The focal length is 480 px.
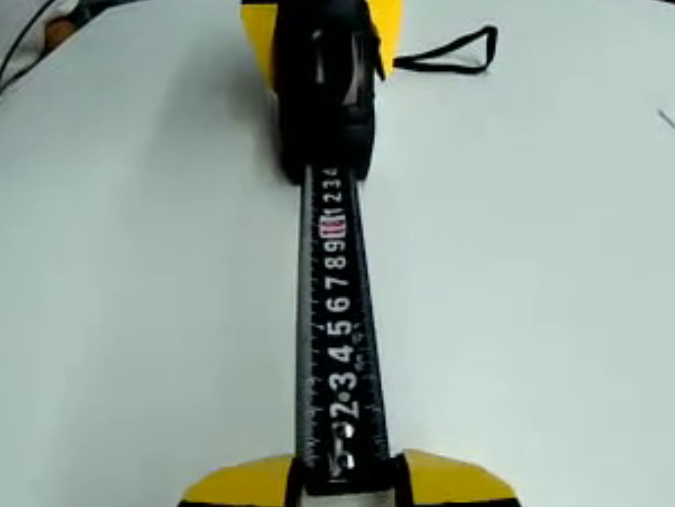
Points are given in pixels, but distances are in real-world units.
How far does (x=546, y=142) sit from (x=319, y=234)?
153 mm

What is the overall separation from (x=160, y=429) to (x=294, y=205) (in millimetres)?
116

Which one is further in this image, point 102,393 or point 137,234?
point 137,234

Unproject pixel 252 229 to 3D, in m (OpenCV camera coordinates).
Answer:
(-0.037, -0.010, 0.202)

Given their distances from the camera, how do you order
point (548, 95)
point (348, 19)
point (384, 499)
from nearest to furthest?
point (384, 499) < point (348, 19) < point (548, 95)

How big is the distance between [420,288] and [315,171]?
0.07m

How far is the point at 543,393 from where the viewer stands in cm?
13.9

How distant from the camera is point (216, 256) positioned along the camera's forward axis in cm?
19.1

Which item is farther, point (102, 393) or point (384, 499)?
point (102, 393)

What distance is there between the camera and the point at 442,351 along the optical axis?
0.506 feet

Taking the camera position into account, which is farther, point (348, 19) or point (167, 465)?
point (348, 19)

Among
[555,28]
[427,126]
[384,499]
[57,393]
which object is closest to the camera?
[384,499]

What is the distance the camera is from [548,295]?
0.17 m

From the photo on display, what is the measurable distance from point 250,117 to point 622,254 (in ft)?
0.72

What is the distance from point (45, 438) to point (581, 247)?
221 mm

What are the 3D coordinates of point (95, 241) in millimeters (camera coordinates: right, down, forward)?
(-113, -5, 202)

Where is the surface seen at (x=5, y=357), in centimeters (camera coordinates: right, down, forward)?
(-13.3, 4.3, 15.3)

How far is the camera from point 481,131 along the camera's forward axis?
0.839 ft

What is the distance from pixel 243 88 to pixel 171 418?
0.24 meters

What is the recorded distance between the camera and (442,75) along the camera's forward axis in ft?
1.03

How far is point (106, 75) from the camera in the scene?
0.36 metres

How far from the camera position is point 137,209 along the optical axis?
21.7 centimetres

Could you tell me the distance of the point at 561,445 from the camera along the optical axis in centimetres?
12.5
